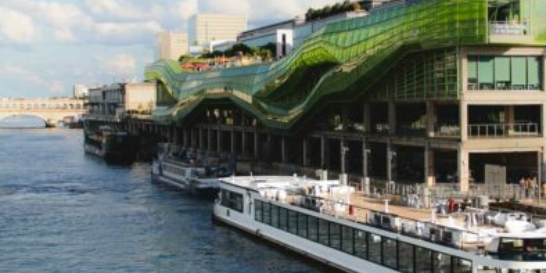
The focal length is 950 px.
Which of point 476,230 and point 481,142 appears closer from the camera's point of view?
point 476,230

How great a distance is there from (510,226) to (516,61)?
35.6 metres

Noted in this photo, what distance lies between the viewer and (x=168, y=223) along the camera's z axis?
257 ft

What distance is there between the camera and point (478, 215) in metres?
47.5

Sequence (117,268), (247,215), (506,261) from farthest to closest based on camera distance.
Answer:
(247,215) → (117,268) → (506,261)

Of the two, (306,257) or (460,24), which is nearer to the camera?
(306,257)

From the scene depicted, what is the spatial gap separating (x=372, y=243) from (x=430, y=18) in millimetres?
29493

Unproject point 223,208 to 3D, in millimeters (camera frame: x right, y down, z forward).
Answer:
(-3858, 5691, 75764)

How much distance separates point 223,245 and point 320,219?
11.0m

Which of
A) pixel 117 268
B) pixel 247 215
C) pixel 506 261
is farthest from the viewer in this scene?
pixel 247 215

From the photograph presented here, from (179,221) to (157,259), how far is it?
62.2 ft

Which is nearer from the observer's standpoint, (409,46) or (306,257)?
(306,257)

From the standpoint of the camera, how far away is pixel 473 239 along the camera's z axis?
4326 cm

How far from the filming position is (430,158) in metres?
77.8

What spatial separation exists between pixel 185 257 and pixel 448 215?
19379mm

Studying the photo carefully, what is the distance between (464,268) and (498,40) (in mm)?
33301

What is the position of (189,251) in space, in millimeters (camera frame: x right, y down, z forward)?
(-5595, 7718, 64555)

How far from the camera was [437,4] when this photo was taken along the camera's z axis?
74.4 meters

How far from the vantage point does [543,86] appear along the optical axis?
7453 cm

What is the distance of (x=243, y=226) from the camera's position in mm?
70795

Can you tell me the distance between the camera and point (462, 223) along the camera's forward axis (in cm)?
4691

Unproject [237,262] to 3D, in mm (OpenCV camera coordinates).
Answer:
(-2182, 7853, 59662)

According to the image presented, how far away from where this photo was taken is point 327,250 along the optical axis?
56.0 m
